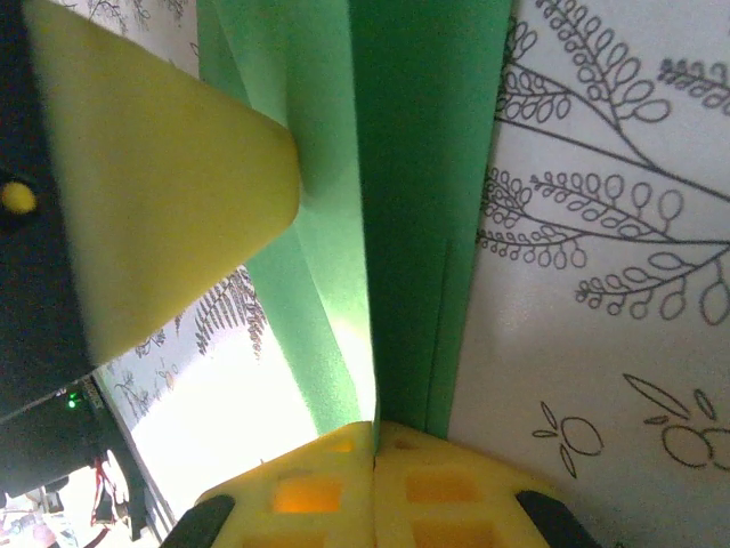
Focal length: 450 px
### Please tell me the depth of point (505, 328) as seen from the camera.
Roughly 6.8 centimetres.

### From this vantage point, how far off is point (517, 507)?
Roughly 5.9 centimetres.

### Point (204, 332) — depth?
Roughly 15.9 centimetres.

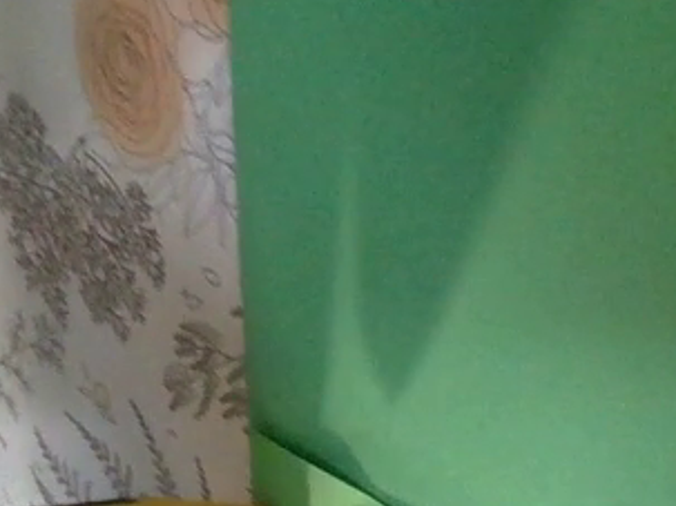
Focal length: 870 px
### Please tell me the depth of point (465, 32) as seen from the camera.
Roughly 11.1 centimetres.

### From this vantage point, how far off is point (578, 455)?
Roughly 11.5 centimetres.

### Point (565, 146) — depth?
Roughly 10.4 centimetres.

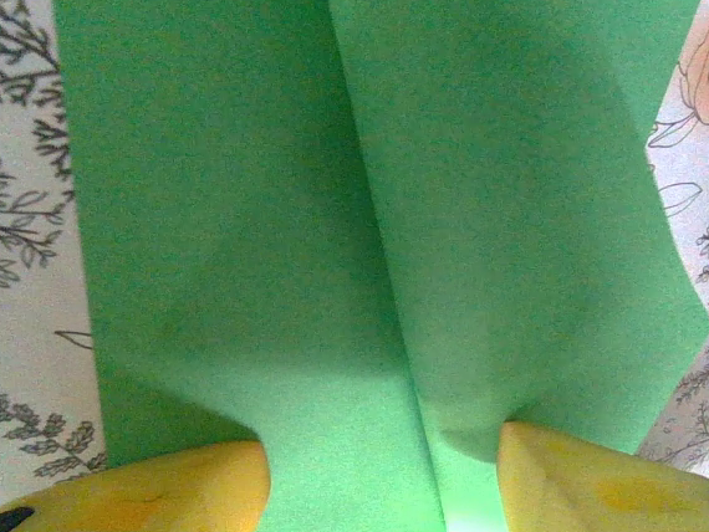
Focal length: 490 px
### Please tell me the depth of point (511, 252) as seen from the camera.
Roughly 9.1 centimetres.

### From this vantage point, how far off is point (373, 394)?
Roughly 9.5 centimetres.

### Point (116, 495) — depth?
Roughly 7.0 centimetres.

